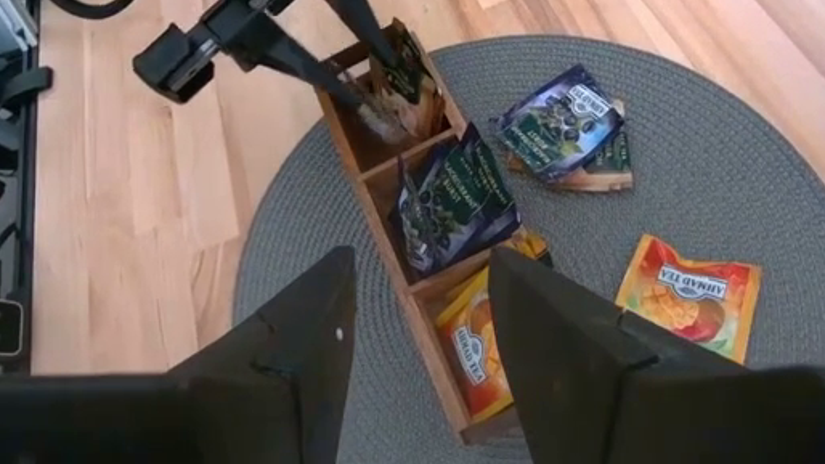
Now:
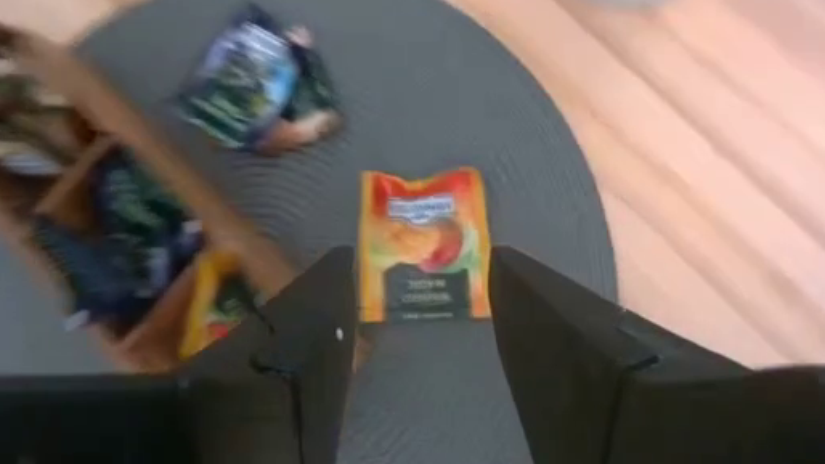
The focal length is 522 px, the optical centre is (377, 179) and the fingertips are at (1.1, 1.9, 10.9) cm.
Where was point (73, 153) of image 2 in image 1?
[424, 133]
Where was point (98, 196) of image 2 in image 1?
[428, 171]
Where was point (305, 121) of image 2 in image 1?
[600, 175]
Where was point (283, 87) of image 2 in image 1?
[593, 141]
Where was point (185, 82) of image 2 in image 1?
[510, 112]
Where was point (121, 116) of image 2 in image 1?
[461, 120]
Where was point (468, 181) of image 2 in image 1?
[745, 276]
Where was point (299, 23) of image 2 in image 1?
[616, 95]
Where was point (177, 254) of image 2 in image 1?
[474, 237]
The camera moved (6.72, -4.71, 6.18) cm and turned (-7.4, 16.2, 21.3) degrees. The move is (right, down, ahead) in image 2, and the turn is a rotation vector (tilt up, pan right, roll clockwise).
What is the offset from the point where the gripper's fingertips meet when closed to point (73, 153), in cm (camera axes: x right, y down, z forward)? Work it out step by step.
Match in image 1: (424, 133)
Lens distortion: small
Without the rotation = (424, 133) rotated by (7.4, -16.2, -21.3) degrees = (244, 77)
Shift in x = 244 − 73 = 171 px
Pixels from centre = 244 − 377 = -133 px
Depth = (focal length × move right − pixels from centre × move ahead) ÷ shift = (522 × 6.72 − (-133) × 6.18) ÷ 171 = (3507.84 − (-821.94)) ÷ 171 = 4329.78 ÷ 171 = 25.3 cm
Right of the camera ≈ -14.9 cm
Down from the camera ≈ -1.3 cm
From the fingertips = (right, down, depth) − fingertips = (-14.9, -1.3, 25.3) − (1.1, 1.9, 10.9) = (-16.0, -3.2, 14.4) cm
Between the fingers? no
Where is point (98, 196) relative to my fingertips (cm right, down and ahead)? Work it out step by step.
Match in image 1: (428, 171)
Lens distortion: small
Without the rotation = (428, 171) rotated by (7.4, -16.2, -21.3) degrees = (263, 113)
Shift in x = 263 − 98 = 165 px
Pixels from centre = 263 − 377 = -114 px
Depth = (focal length × move right − pixels from centre × move ahead) ÷ shift = (522 × 6.72 − (-114) × 6.18) ÷ 165 = (3507.84 − (-704.52)) ÷ 165 = 4212.36 ÷ 165 = 25.5 cm
Right of the camera = (x − centre x) × depth ÷ focal length = (98 − 377) × 25.5 ÷ 522 = -13.6 cm
Down from the camera = (y − centre y) × depth ÷ focal length = (196 − 179) × 25.5 ÷ 522 = 0.8 cm
From the fingertips = (right, down, depth) − fingertips = (-13.6, 0.8, 25.5) − (1.1, 1.9, 10.9) = (-14.7, -1.1, 14.6) cm
Between the fingers? no
